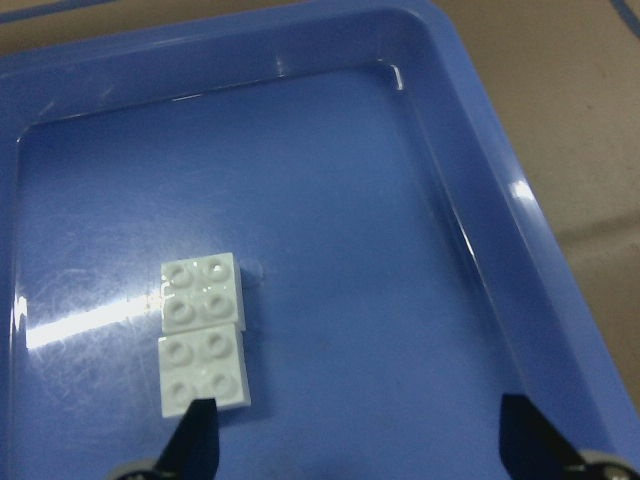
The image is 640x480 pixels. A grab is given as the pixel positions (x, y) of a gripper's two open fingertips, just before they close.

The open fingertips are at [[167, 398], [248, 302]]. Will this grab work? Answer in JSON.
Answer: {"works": false, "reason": "finger_hits_object"}

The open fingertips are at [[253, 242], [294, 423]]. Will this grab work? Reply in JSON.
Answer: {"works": false, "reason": "slips"}

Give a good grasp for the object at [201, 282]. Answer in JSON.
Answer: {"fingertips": [[143, 347], [270, 328]]}

